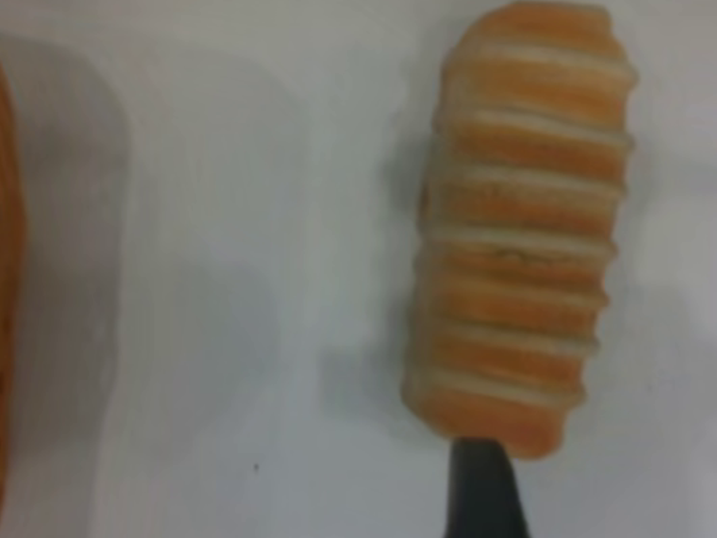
Between the spot at pixel (180, 323) and the bread at (517, 231), what's the distance (mm)? Reply in plain English.
Answer:
The Euclidean distance from the spot at pixel (180, 323) to the bread at (517, 231) measures 123mm.
Camera-to-bread at (517, 231) range (mm)? Reply in plain English.
Answer:
The bread at (517, 231) is at a depth of 254mm.
Ranking the spot at pixel (513, 331) and the spot at pixel (583, 523) by distance from the camera, which comes out farther? Reply in plain English.
Answer:
Of the pair the spot at pixel (513, 331) and the spot at pixel (583, 523), the one farther out is the spot at pixel (583, 523).
Work out how far the spot at pixel (180, 323) is from the camera's viewpoint. In mm, please. Reply in plain English.
Answer:
Looking through the camera, the spot at pixel (180, 323) is about 293mm away.
If you measured straight from the spot at pixel (583, 523) to the spot at pixel (633, 381) with a ruler, what would you get (mm)? Reply in plain English.
Answer:
As the crow flies, the spot at pixel (583, 523) to the spot at pixel (633, 381) is 54mm.
Need depth of the spot at pixel (428, 0) from the camera. In mm, please. Reply in plain English.
Answer:
The camera is separated from the spot at pixel (428, 0) by 296mm.
How far off is the spot at pixel (49, 81) from whoever took this picture (mm)? Reply in plain English.
Answer:
The range from the camera to the spot at pixel (49, 81) is 293mm.
How far from the camera would you say the spot at pixel (633, 381) is (mm)? Reply in plain English.
Answer:
Judging by eye, the spot at pixel (633, 381) is 298mm from the camera.
